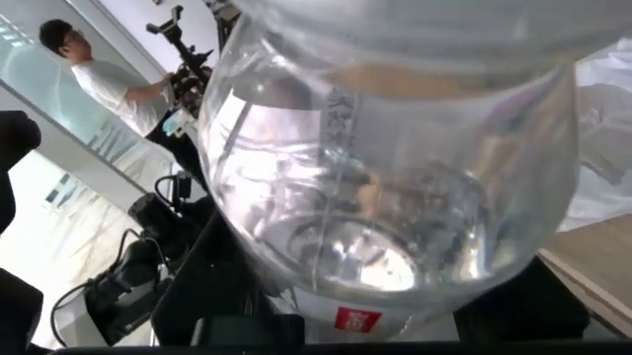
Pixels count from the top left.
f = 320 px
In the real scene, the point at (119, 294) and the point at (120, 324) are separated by 6.8 cm, point to point.
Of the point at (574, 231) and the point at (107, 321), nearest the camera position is the point at (574, 231).
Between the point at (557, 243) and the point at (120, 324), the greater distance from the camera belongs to the point at (120, 324).
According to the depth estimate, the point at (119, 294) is 60.5 cm from the camera.
